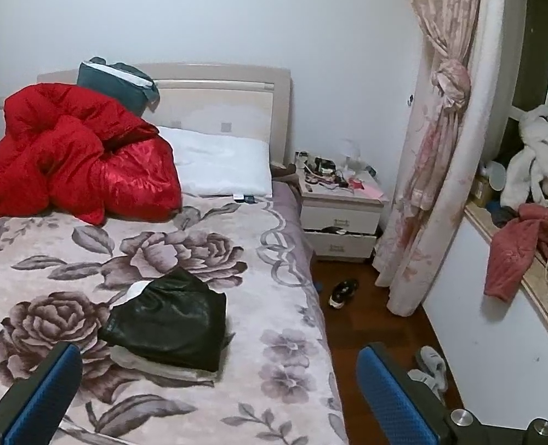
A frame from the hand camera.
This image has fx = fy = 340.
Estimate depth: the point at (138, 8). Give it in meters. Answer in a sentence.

The camera is 1.41 meters from the point at (138, 8).

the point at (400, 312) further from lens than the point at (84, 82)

Yes

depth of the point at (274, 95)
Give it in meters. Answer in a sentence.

It's about 1.70 meters away.

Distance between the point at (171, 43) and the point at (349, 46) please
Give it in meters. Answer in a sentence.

My estimate is 0.95 meters.

